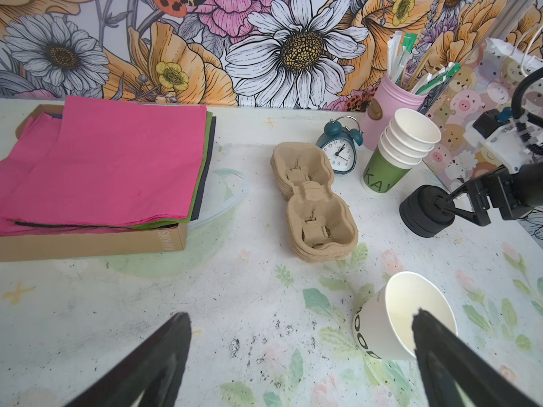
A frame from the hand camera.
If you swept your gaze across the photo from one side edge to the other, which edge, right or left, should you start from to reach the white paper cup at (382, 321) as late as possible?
left

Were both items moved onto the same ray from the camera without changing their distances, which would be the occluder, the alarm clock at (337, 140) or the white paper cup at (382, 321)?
the white paper cup

